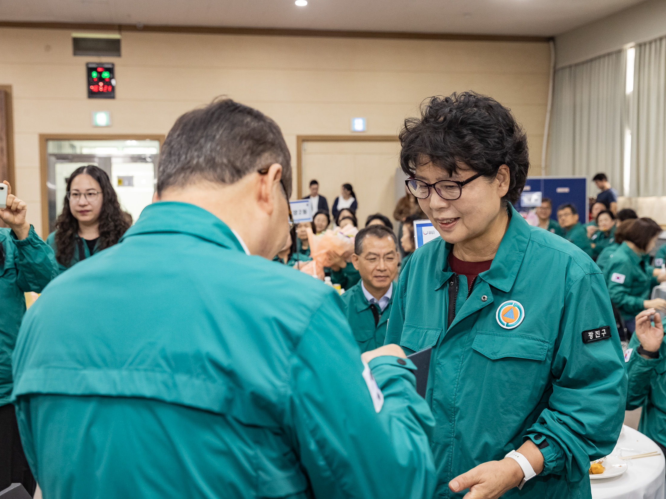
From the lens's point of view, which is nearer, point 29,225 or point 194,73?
point 29,225

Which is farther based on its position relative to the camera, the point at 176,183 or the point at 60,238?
the point at 60,238

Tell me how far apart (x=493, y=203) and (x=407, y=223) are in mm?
3770

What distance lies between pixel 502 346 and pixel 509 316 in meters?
0.08

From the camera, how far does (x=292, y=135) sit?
9.85 m

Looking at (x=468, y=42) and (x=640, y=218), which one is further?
(x=468, y=42)

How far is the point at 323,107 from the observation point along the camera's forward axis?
9.94m

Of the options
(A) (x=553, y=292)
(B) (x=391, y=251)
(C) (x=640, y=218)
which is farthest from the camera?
(C) (x=640, y=218)

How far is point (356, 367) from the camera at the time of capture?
2.48 feet

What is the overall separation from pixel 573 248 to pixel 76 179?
105 inches

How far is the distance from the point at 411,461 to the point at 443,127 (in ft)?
2.83

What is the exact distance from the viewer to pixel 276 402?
0.71m

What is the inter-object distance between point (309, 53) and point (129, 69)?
9.72 feet

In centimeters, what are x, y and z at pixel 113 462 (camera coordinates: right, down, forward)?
(-27, 26, 71)

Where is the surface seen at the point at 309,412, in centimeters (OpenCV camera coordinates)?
(-3, 20, 71)

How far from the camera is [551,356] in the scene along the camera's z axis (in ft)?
4.33

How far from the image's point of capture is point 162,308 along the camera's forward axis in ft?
2.35

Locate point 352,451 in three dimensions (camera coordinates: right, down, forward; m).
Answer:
(0.03, 0.26, 0.73)

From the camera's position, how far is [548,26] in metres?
9.81

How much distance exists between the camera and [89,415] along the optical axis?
2.38ft

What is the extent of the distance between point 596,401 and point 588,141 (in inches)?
381

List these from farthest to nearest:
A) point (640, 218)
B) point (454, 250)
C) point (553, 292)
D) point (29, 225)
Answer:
point (640, 218)
point (29, 225)
point (454, 250)
point (553, 292)

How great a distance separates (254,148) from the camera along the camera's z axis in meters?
0.88
